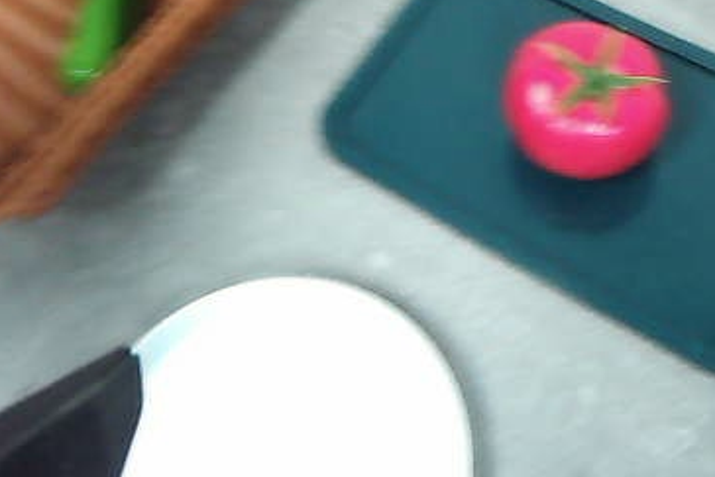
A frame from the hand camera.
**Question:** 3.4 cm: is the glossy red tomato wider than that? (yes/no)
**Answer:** Yes

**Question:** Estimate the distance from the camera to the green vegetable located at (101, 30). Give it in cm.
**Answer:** 49.4

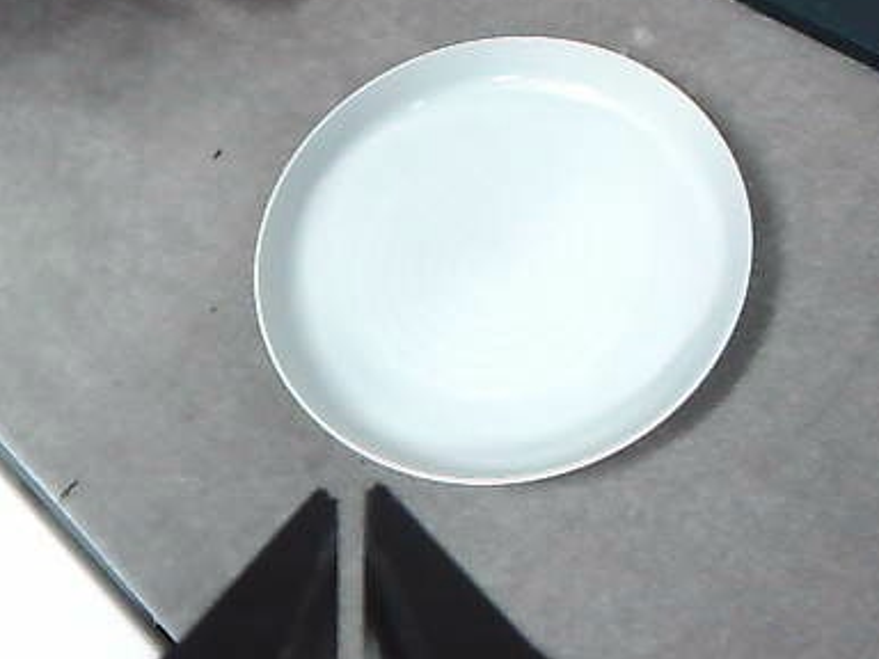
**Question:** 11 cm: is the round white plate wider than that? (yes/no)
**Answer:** Yes

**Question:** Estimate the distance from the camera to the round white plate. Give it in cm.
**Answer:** 40.0

